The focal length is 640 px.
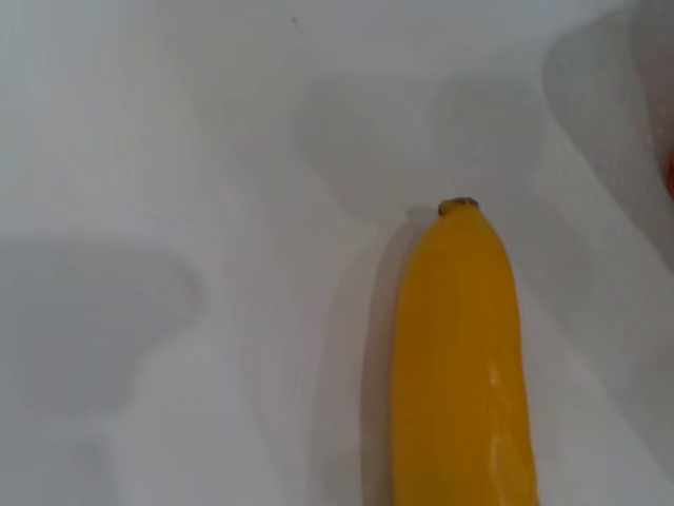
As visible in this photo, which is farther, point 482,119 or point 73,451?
point 482,119

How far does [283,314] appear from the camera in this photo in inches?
8.31

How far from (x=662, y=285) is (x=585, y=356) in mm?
52

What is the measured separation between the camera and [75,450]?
0.18 m

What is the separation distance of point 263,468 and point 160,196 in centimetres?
9.3

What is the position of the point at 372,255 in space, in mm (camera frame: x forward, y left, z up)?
(228, -15, 0)

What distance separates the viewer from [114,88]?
22.4cm

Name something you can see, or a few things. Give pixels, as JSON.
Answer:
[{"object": "banana", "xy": [458, 358]}]

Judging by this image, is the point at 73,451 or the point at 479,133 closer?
the point at 73,451

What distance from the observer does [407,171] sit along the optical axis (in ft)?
0.80

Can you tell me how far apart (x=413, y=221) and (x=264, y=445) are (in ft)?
0.32

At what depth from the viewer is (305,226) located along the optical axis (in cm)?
22.4

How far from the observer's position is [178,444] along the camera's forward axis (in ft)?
0.62

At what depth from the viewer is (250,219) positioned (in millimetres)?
220

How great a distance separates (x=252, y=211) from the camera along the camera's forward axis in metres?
0.22

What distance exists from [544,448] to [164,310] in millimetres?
136

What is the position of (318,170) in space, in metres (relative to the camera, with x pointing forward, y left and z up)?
(0.234, 0.004, 0.031)
